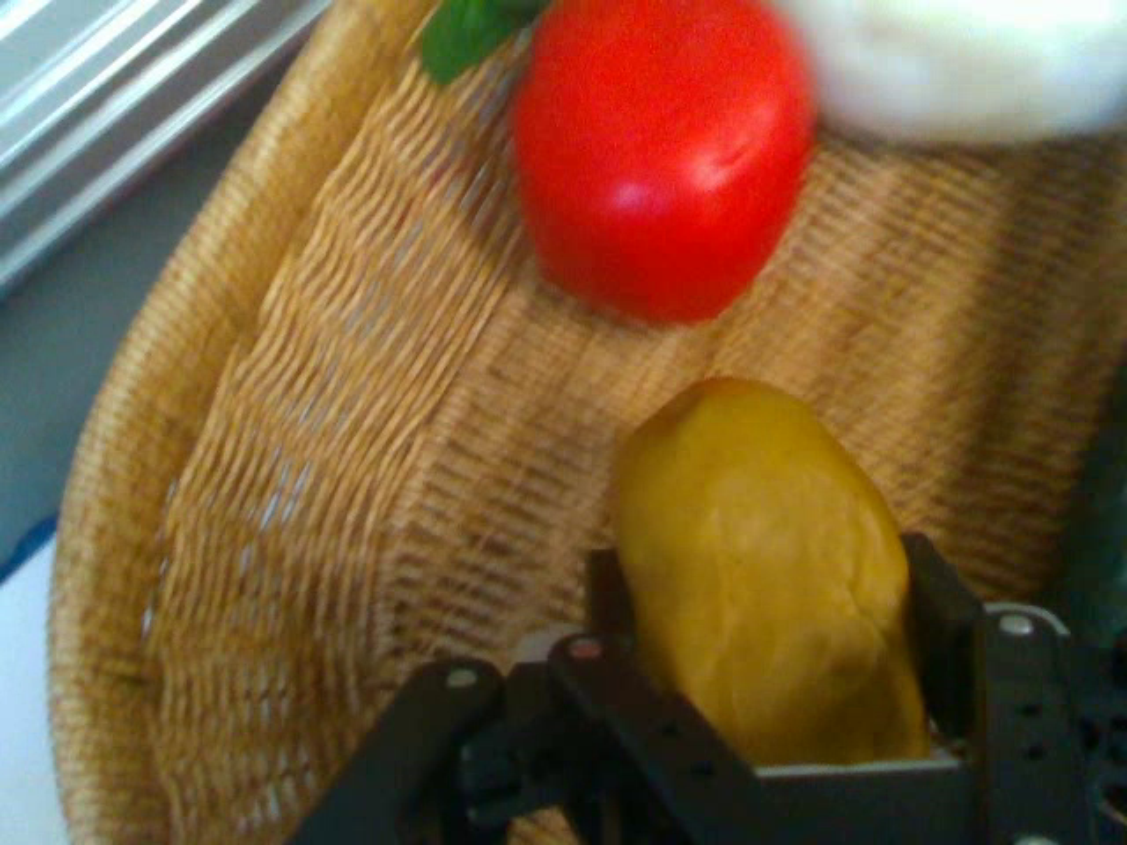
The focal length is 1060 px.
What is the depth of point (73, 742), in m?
0.196
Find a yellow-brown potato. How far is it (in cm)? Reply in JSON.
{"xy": [766, 562], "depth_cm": 15.8}
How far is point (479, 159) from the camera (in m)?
0.279
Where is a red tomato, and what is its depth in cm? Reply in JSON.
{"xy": [659, 150], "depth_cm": 22.3}
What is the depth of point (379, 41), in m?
0.239
